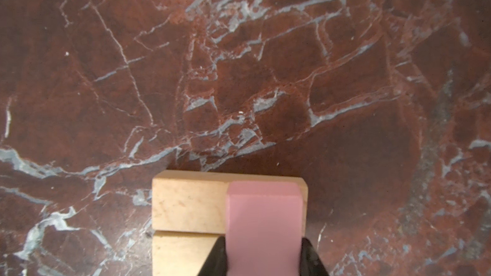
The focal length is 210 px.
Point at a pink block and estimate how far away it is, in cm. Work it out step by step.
Pixel: (264, 205)
Edges: (226, 246), (300, 248)
Apparent size = sqrt((300 - 226)^2 + (248 - 246)^2) = 74 px
Actual size ≈ 2.9 cm
Depth = focal length * actual size / apparent size = 210 * 2.9 / 74 = 8.2 cm
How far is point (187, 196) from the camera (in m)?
0.102
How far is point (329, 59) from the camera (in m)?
0.112
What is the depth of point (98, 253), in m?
0.120
